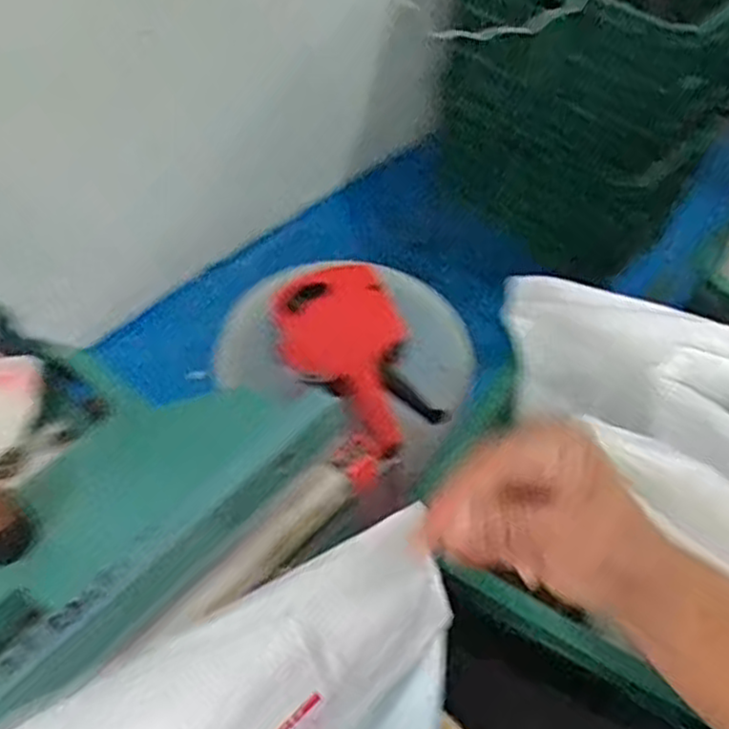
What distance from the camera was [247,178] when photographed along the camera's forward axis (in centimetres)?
156.7

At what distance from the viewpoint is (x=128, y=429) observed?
44.4cm

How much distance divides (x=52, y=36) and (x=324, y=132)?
20.67 inches

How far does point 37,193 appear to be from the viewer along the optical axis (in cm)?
150.3

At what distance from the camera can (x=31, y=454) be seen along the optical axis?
1.497 feet

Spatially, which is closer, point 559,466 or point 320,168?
point 559,466

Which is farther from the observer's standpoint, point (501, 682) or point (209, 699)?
point (501, 682)

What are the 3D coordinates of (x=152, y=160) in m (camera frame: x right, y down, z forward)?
(-0.435, -0.417, 1.525)

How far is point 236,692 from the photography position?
1.035ft

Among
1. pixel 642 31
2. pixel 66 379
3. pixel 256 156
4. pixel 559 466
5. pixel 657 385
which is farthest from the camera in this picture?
pixel 256 156

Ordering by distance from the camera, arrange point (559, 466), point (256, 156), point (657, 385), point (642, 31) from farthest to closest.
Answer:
point (256, 156) > point (642, 31) > point (657, 385) > point (559, 466)

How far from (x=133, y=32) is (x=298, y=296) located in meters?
0.90

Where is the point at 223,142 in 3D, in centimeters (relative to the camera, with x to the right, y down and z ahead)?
(-28.5, -45.0, 151.0)

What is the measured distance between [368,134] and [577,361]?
0.92 meters

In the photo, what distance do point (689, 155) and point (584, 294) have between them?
2.618 ft

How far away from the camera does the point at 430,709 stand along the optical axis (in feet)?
1.35

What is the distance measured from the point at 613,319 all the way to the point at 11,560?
0.53m

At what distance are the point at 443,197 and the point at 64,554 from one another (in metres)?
1.40

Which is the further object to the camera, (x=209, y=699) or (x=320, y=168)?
(x=320, y=168)

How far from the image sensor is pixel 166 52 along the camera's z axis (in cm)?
139.8

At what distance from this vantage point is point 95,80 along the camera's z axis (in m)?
1.40

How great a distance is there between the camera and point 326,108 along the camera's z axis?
4.817ft

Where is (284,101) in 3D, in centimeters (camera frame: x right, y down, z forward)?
(-15.7, -51.7, 146.6)
